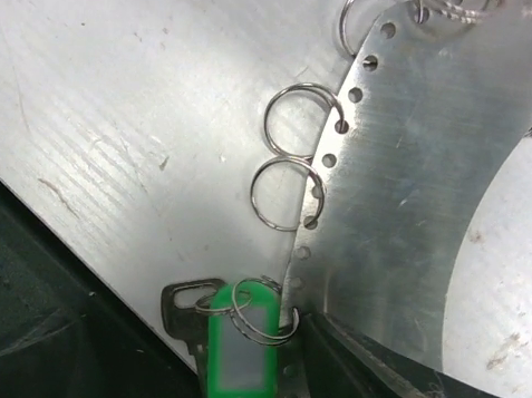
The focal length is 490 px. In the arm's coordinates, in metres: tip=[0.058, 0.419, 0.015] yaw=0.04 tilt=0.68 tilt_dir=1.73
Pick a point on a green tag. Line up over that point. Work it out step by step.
Green tag: at (242, 360)
Spot straight below the gripper: (192, 308)
Error right in the picture ≈ 0.016 m
Error up in the picture ≈ -0.017 m
Picture right, in the arm's axes = (cos(yaw), sin(yaw)) = (cos(0.04), sin(0.04)) = (0.999, 0.040)
Picture up, in the arm's axes = (-sin(yaw), cos(yaw)) = (-0.040, 0.999)
Move = error right × picture right + error up × picture up = 0.016 × (0.999, 0.040) + (-0.017) × (-0.040, 0.999) = (0.017, -0.016) m
New position = tip + move = (0.058, 0.419) + (0.017, -0.016) = (0.075, 0.403) m
Length of the move = √(0.017² + (-0.016)²) = 0.023 m
Lined up already (within 0.02 m)? 0.023 ≥ 0.02, so no
